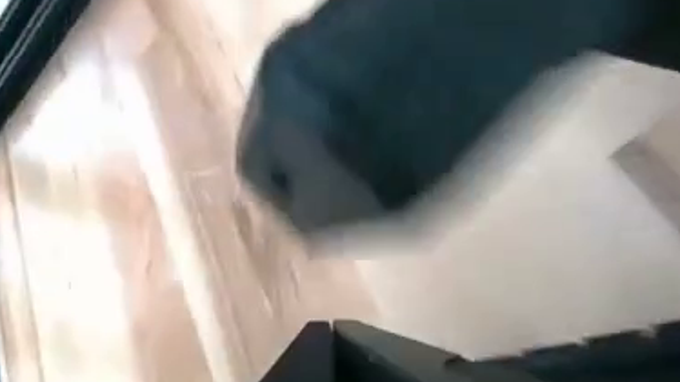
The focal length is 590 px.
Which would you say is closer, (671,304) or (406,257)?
(671,304)

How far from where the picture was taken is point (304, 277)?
24.4 cm

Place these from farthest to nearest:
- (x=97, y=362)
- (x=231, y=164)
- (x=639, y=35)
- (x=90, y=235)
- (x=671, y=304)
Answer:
(x=90, y=235), (x=97, y=362), (x=231, y=164), (x=671, y=304), (x=639, y=35)

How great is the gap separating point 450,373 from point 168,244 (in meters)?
0.251

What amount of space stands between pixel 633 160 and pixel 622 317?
46mm

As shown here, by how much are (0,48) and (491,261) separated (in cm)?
43.4

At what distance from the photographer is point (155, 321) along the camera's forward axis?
0.959ft

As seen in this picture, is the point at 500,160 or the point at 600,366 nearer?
the point at 600,366

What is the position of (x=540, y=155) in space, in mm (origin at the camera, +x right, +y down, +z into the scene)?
(65, -11, 202)

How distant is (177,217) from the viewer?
0.996ft

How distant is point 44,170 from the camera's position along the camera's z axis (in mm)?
405

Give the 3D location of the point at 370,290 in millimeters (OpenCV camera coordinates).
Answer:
(11, 38, 225)

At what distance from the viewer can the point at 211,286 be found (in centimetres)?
27.5

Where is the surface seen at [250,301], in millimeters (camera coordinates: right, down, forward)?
(-41, 49, 258)

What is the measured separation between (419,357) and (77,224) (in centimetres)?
33.2

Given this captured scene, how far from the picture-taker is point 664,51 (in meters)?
0.115

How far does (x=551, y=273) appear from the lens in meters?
0.189

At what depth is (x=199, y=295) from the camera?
0.912 feet

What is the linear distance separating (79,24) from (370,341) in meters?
0.417

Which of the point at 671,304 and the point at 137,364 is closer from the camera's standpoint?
the point at 671,304

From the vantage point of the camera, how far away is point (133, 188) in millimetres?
333

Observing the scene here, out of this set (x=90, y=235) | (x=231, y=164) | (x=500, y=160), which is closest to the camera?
(x=500, y=160)

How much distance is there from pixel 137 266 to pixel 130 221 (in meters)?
0.030
